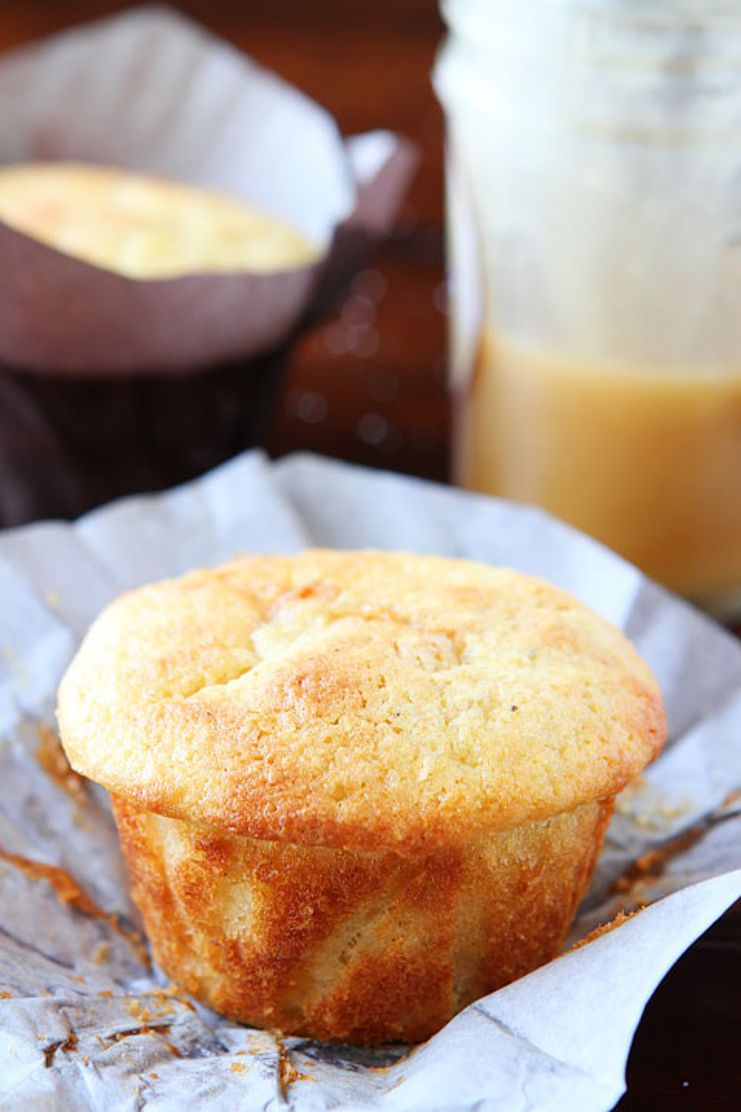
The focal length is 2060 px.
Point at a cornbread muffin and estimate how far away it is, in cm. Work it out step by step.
Location: (355, 777)
Edges: (82, 772), (652, 759)
Apparent size = sqrt((652 - 82)^2 + (772 - 759)^2) = 570 px
True size: about 7.5 cm
Distance from the camera = focal length * true size / apparent size = 2060 * 7.5 / 570 = 27.1 cm
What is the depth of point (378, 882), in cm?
26.4
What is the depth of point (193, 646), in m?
0.282
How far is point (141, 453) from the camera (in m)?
0.387
